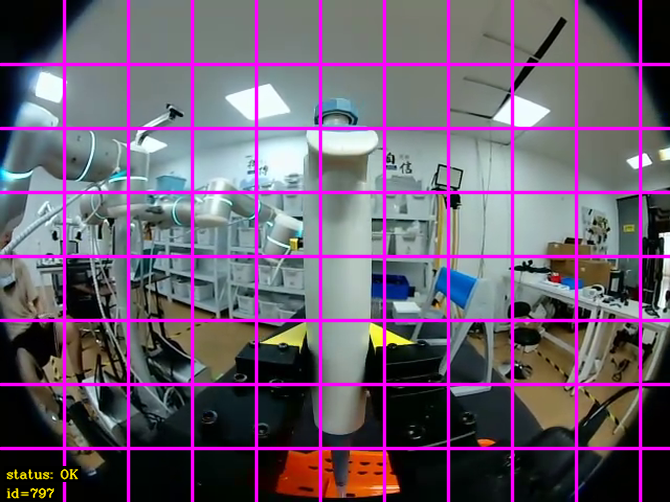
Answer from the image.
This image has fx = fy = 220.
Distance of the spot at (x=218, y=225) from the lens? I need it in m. 0.75m
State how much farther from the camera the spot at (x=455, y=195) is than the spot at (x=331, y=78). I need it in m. 0.33m
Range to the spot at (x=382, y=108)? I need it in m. 2.18m
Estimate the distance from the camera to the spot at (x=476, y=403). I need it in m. 0.31m
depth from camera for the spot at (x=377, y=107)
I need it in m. 2.17m
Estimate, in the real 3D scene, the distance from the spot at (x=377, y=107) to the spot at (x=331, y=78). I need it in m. 0.70m
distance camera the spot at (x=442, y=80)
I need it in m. 1.48m
